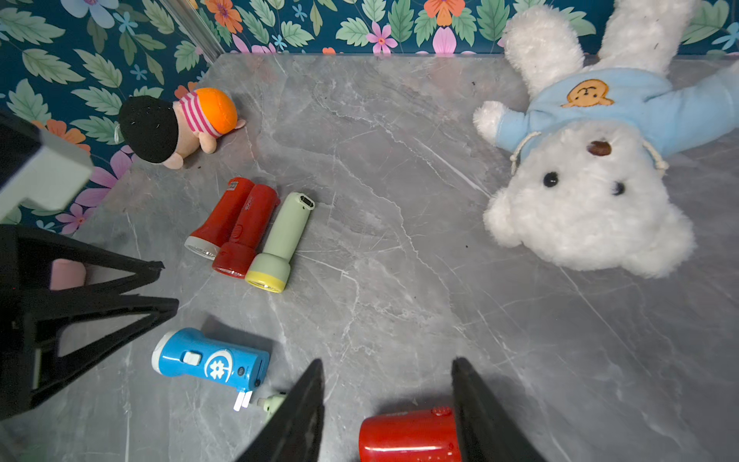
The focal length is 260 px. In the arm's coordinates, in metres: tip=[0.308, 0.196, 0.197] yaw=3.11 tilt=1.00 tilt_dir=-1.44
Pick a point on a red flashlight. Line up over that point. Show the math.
Red flashlight: at (407, 436)
Where the gripper would land: (427, 380)
Gap right in the picture ≈ -0.016 m
Gap up in the picture ≈ -0.039 m
Picture right, in the arm's axes = (cos(yaw), sin(yaw)) = (cos(3.11), sin(3.11)) = (-1.000, 0.032)
Picture up, in the arm's axes = (-sin(yaw), cos(yaw)) = (-0.032, -1.000)
Move = gap right * picture right + gap up * picture up = -0.016 * (-1.000, 0.032) + (-0.039) * (-0.032, -1.000) = (0.017, 0.038) m
New position = tip + move = (0.308, 0.196) + (0.017, 0.038) = (0.325, 0.234) m
Length of the move = sqrt(0.017^2 + 0.038^2) = 0.042 m
Lined up already (within 0.02 m)? 0.042 >= 0.02, so no
